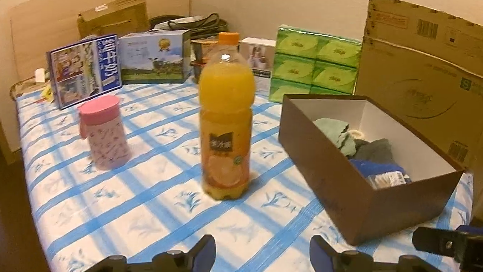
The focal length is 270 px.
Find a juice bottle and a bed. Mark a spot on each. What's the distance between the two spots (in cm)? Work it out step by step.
Juice bottle: pixel (226, 121), depth: about 38.5 cm
Bed: pixel (156, 214), depth: about 41.5 cm
Offset across the image: about 19.0 cm
Depth offset = 41.5 - 38.5 = 3.0 cm
Total distance = sqrt(offset across the image^2 + depth offset^2) = sqrt(19.0^2 + 3.0^2) = 19.2 cm
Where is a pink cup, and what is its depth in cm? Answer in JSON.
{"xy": [104, 132], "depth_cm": 45.3}
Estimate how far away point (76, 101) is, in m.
0.770
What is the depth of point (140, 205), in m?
0.427
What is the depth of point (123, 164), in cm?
51.5
